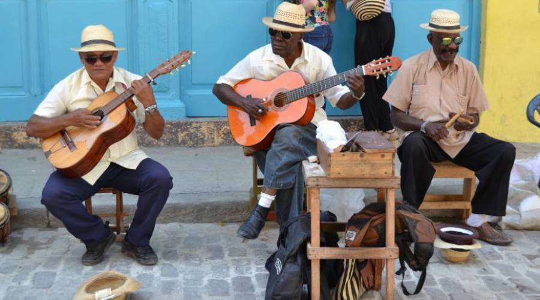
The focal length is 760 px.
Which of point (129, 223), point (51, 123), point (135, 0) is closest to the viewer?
point (51, 123)

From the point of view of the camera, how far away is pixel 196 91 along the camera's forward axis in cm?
669

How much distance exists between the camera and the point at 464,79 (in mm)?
5082

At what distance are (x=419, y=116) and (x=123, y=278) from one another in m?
2.27

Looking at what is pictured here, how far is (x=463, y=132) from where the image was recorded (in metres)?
5.03

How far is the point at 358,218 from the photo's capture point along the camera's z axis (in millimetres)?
3984

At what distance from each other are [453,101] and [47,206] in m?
2.69

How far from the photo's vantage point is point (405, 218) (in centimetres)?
392

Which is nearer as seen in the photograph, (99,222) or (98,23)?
(99,222)

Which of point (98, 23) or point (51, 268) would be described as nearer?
point (51, 268)

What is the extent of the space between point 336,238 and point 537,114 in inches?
113

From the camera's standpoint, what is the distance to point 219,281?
14.2 feet

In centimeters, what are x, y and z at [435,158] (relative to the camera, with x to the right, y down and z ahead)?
(110, 6, 504)

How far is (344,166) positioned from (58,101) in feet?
6.09

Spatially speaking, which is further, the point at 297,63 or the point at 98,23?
the point at 98,23

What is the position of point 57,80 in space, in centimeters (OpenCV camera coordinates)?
(-184, -60, 652)

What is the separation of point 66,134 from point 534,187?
329cm

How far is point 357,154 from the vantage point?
3691 mm

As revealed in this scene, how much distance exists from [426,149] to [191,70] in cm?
249

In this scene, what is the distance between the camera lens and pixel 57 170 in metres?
4.45

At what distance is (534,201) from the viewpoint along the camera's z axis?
5238 mm

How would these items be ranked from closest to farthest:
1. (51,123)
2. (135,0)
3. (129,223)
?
(51,123), (129,223), (135,0)

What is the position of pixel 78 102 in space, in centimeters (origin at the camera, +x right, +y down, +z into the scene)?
(-115, -28, 454)
